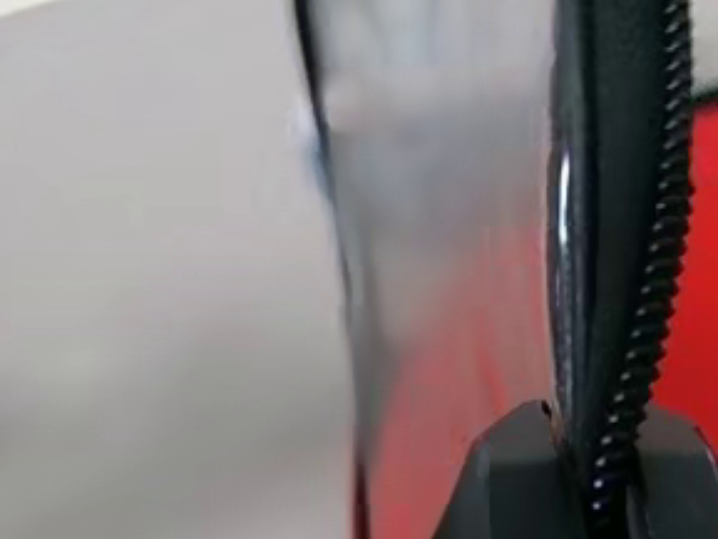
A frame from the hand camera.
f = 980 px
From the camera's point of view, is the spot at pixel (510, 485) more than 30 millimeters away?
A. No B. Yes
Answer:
B
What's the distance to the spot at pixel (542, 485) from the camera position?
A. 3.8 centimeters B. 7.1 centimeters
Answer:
B
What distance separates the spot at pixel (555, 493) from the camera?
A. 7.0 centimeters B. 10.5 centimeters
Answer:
A
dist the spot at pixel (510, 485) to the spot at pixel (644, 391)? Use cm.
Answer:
1.2 centimeters
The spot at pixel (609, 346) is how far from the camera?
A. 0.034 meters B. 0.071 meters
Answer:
B
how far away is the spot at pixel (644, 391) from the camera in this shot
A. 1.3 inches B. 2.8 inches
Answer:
B
